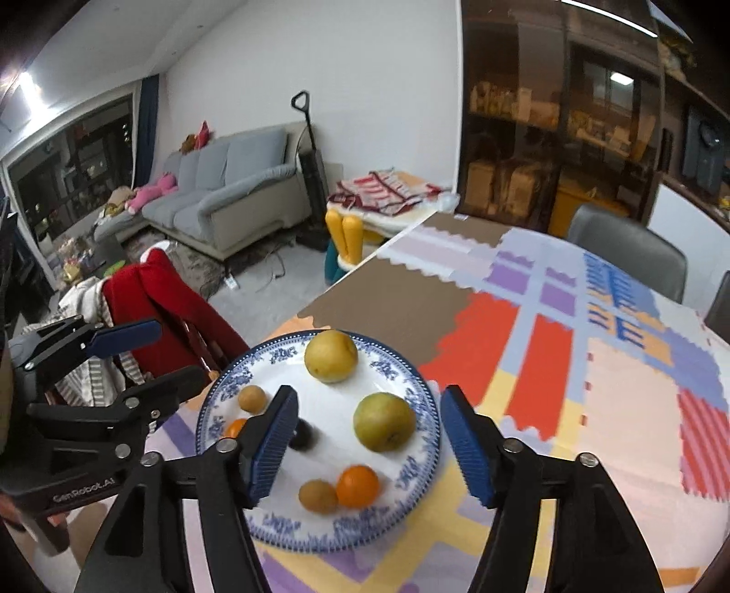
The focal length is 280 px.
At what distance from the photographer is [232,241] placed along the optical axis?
63.90 inches

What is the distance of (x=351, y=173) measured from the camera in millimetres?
1735

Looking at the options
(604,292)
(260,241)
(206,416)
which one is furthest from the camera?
(260,241)

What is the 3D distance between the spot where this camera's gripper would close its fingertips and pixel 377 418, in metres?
0.075

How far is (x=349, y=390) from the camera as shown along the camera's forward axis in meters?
0.259

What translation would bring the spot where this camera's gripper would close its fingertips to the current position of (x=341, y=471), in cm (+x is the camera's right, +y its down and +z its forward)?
(-2.3, 8.9, 7.0)

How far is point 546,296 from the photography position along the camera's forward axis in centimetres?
36.3

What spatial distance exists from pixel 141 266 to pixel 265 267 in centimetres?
152.7

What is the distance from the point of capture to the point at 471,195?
3.816 ft

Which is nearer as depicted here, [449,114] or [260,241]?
[449,114]

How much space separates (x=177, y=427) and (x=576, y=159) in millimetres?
1414

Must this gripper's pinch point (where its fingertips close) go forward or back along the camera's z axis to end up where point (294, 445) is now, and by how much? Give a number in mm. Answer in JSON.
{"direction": "forward", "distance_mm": 75}

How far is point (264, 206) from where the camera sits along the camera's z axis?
5.547 ft

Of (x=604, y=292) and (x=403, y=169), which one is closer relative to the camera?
(x=604, y=292)

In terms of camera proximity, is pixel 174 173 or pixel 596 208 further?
pixel 174 173

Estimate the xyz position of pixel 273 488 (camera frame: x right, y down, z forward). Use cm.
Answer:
(-7.7, 13.9, 18.5)

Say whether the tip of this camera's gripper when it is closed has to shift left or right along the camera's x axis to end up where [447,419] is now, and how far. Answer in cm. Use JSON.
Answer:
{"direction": "right", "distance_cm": 3.0}

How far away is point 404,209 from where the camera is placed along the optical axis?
1200 mm

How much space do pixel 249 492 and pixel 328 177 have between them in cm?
208.5

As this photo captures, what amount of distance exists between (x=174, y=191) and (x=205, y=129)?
839 millimetres

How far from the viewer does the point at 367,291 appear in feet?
1.245

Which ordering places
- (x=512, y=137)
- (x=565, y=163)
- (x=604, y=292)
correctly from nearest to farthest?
(x=604, y=292) → (x=565, y=163) → (x=512, y=137)

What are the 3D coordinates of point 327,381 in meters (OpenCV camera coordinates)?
(-0.038, 0.061, 0.252)

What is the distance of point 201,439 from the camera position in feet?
0.661

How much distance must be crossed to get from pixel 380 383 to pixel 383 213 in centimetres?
105.7

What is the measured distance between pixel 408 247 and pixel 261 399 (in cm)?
34.6

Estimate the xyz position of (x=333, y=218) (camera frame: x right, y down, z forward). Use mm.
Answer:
(-160, -431, 1203)
